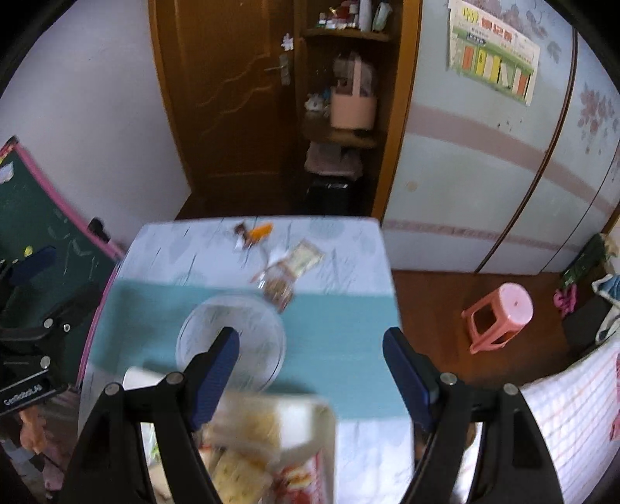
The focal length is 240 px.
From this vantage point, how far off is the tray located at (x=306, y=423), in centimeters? 30.0
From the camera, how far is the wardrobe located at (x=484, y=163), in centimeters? 68.9
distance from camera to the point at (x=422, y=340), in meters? 1.040
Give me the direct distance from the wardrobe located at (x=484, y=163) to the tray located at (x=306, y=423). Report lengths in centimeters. 103.0
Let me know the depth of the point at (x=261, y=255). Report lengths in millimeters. 495
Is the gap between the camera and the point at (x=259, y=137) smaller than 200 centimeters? Yes.
